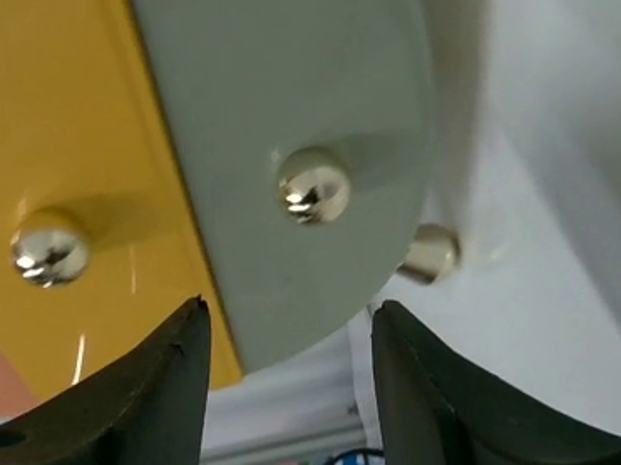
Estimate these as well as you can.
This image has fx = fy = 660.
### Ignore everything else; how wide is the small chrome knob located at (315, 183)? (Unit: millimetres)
21 millimetres.

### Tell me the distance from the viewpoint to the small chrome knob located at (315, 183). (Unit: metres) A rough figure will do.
0.19 metres.

